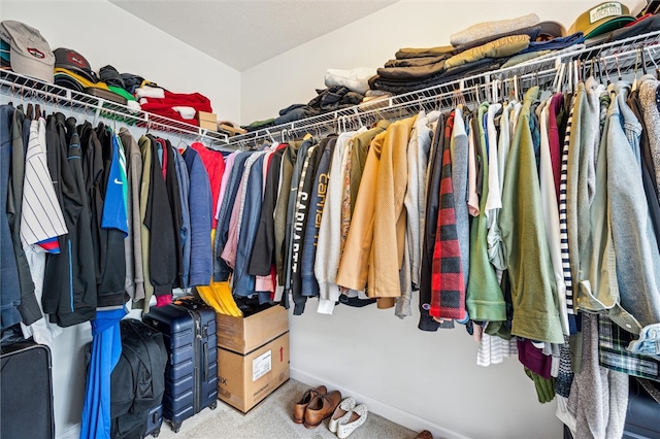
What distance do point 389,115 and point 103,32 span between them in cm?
180

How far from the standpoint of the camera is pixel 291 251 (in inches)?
41.6

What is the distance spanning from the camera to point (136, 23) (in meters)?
1.74

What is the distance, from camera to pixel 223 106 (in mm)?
2279

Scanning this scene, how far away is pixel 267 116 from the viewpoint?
7.32 feet

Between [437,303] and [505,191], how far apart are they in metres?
0.38

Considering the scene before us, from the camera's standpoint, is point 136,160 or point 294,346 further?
point 294,346

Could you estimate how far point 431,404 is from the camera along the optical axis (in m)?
1.48

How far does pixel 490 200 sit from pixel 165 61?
2.28m

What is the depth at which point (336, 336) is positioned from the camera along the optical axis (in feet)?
5.98

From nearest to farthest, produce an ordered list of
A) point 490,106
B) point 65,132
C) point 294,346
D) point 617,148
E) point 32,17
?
point 617,148, point 490,106, point 65,132, point 32,17, point 294,346

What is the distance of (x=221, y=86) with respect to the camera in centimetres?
225

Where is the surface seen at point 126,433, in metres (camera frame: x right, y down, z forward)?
(-1.05, 1.11, 1.35)

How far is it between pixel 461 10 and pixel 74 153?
6.36 feet

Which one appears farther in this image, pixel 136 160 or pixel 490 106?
pixel 136 160

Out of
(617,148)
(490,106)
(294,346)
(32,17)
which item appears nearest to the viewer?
(617,148)

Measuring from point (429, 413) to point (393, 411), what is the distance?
0.71ft

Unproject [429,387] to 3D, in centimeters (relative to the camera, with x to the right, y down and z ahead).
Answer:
(56, 95, 148)

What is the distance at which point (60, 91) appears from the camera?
1220 millimetres

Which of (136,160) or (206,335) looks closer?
(136,160)

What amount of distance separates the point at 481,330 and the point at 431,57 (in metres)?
1.13

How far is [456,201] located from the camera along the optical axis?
0.77m

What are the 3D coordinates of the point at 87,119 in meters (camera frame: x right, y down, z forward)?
(-1.37, -0.57, 1.47)
